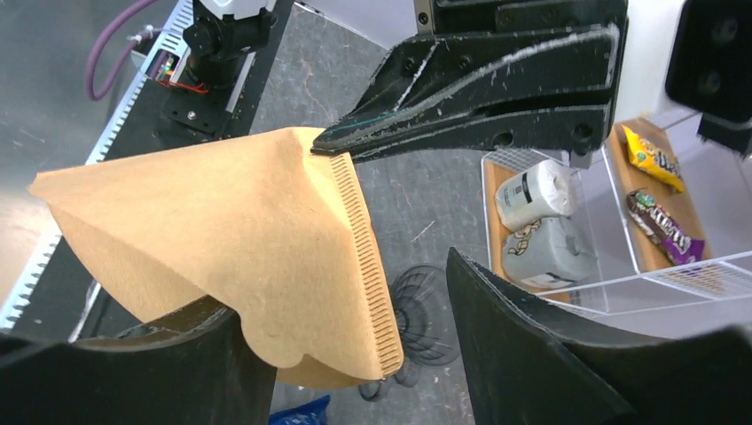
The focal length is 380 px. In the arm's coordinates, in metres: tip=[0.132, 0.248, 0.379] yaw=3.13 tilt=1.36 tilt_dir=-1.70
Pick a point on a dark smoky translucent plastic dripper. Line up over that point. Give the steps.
Dark smoky translucent plastic dripper: at (417, 310)
Where the gripper would land: (369, 258)
Offset right in the picture ≈ 0.193 m
Offset up in the picture ≈ 0.041 m (as if seen from straight overhead; perspective puts the point's pixel below the landing spot)
Picture right, in the arm's axes = (cos(yaw), sin(yaw)) = (cos(3.13), sin(3.13)) = (-1.000, 0.012)
Picture up, in the arm's axes = (-sin(yaw), cos(yaw)) = (-0.012, -1.000)
Move = offset right × picture right + offset up × picture up = 0.193 × (-1.000, 0.012) + 0.041 × (-0.012, -1.000) = (-0.193, -0.039) m
Target = tip + move = (0.132, 0.248) + (-0.193, -0.039) = (-0.061, 0.209) m
Distance to move = √((-0.193)² + (-0.039)²) = 0.197 m
Lined up to begin with (within 0.02 m)? 0.197 ≥ 0.02, so no
